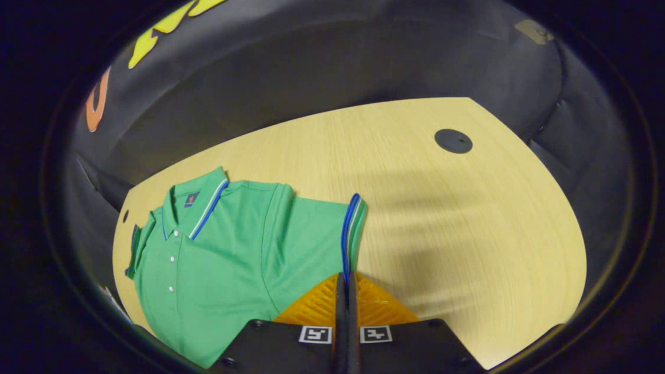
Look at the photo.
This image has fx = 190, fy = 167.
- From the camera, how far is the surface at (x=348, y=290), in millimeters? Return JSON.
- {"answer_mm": 112}
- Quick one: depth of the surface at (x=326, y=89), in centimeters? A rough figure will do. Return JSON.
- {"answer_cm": 29}
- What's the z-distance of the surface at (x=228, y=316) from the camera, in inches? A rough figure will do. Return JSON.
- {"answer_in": 5}
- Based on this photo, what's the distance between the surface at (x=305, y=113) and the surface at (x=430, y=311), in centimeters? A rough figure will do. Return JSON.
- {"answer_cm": 37}
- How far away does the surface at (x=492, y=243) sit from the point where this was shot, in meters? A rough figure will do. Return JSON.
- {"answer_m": 0.12}
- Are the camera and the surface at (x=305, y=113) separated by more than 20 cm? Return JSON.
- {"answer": true}
